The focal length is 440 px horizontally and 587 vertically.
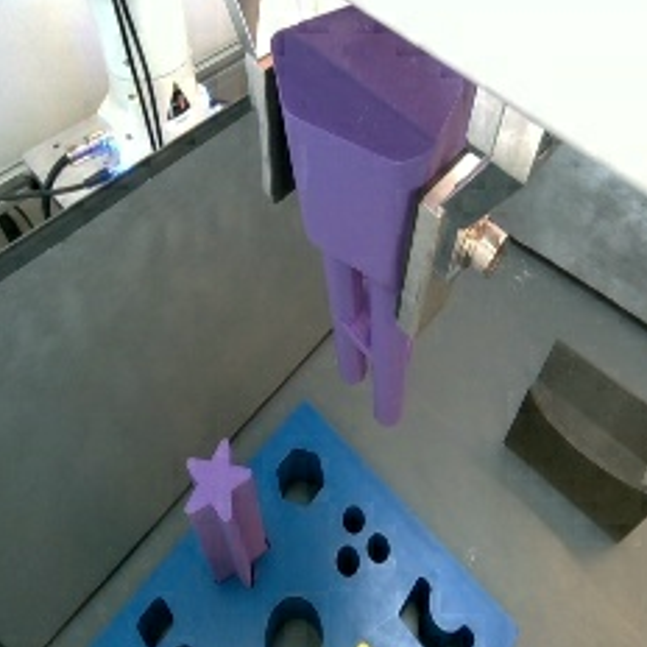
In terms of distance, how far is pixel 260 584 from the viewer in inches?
13.46

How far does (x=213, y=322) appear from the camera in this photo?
1.467 feet

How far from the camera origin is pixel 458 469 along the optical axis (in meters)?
0.445

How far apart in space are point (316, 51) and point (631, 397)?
0.464m

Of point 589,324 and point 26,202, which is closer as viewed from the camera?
point 589,324

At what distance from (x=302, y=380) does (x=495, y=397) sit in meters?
0.217

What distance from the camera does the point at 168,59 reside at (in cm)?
54.9

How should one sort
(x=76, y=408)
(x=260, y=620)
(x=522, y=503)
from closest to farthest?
(x=260, y=620) → (x=76, y=408) → (x=522, y=503)

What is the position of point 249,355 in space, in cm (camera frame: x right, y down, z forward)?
(-7.9, 2.6, 46.8)

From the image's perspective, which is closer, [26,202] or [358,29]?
[358,29]

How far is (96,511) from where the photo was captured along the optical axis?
0.383 m

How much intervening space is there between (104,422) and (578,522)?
0.451 m

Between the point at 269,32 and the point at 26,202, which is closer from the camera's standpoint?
the point at 269,32

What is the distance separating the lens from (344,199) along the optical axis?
136mm

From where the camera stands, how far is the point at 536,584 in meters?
0.390

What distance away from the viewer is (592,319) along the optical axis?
21.54 inches

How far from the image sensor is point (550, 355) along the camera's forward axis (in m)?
0.486

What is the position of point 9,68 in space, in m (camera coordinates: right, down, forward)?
(-0.534, -0.326, 0.735)

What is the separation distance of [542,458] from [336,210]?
38.0 cm

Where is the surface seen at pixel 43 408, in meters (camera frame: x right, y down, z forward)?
(-0.236, 0.054, 0.363)

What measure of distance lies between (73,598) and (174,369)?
0.556 feet

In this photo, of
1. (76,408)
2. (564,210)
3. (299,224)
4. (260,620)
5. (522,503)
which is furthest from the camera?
(564,210)

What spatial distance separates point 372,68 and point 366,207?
0.100 feet
